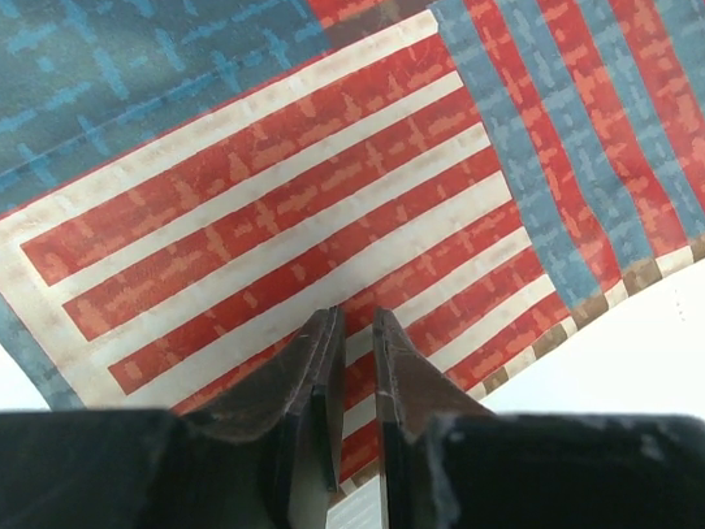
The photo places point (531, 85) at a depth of 15.1 centimeters.
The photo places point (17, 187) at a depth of 12.4 centimeters.
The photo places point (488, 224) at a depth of 15.2 centimeters.
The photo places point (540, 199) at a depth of 15.6 centimeters.
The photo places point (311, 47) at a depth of 13.6 centimeters.
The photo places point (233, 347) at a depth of 13.9 centimeters.
